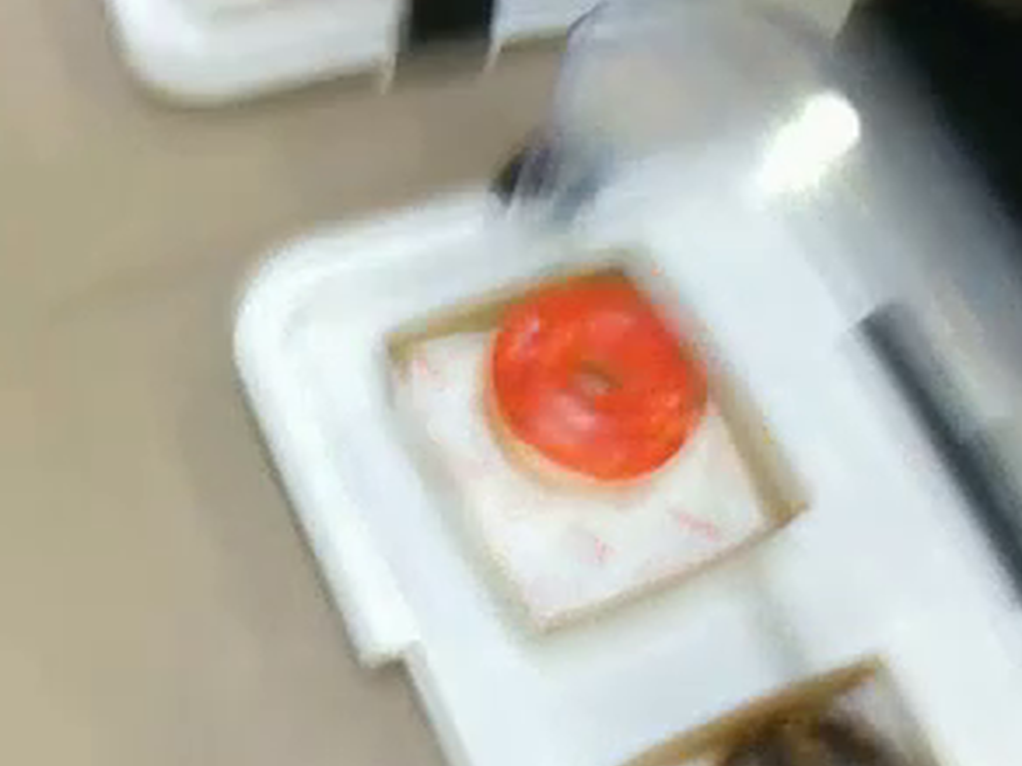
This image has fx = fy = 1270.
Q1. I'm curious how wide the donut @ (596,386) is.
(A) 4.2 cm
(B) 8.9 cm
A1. (B) 8.9 cm

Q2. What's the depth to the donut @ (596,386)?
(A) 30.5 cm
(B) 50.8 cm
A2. (B) 50.8 cm

